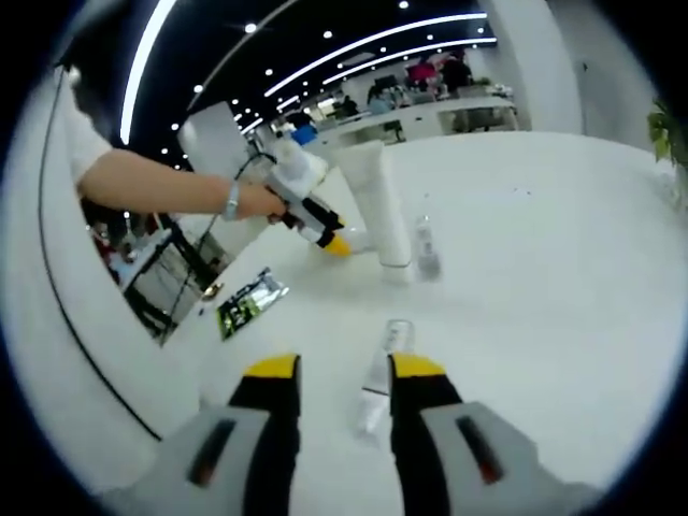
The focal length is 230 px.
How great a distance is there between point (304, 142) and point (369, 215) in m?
2.992

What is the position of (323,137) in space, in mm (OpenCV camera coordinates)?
(-305, -1599, 2741)

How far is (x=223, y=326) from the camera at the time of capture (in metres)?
0.370

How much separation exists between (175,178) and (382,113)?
3.383 meters

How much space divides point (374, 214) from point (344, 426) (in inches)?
8.87

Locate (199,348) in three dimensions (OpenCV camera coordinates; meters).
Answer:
(-0.286, 0.183, 0.345)

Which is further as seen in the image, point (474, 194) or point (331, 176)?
point (331, 176)

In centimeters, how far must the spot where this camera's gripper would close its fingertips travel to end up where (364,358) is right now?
12.0

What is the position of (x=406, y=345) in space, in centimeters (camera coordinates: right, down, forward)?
(6.0, 8.9, 20.3)

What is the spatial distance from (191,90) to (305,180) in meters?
4.375

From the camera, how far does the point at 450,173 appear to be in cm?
50.0

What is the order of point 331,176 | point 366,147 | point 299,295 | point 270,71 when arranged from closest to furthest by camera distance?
point 366,147 → point 299,295 → point 331,176 → point 270,71

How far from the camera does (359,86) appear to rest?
442.0cm

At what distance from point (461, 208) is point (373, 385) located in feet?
1.124

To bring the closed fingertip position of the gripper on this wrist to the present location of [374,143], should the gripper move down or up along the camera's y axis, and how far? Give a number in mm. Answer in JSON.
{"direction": "up", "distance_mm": 162}

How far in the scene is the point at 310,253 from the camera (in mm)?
458

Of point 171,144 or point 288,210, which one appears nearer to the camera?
point 288,210

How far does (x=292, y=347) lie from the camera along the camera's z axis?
11.04 inches

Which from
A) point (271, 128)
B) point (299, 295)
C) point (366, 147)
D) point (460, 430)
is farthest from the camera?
point (271, 128)

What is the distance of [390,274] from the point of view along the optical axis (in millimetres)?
299

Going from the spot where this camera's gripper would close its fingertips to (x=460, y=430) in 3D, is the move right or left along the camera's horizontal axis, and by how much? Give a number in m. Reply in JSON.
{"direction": "right", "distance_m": 0.023}

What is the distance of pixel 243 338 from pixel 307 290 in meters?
0.138

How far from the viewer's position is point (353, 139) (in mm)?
2603

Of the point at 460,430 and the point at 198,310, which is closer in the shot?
the point at 460,430

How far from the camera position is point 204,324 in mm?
402

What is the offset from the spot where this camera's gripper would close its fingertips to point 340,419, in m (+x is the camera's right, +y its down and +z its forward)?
(-0.017, 0.109, 0.053)

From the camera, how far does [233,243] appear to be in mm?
1934
